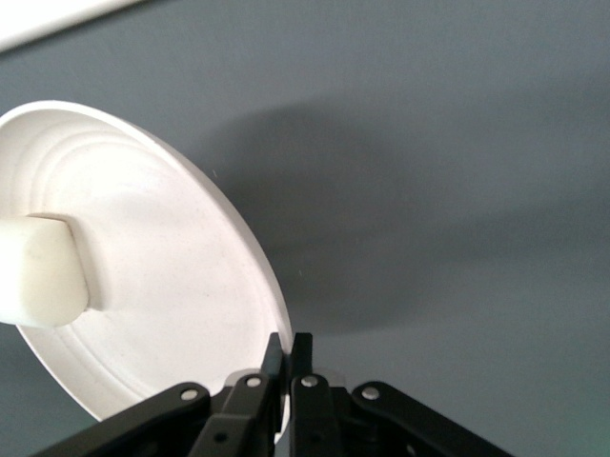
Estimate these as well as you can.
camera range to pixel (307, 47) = 25 centimeters.
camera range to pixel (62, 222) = 18 centimeters.
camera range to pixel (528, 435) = 38 centimeters.
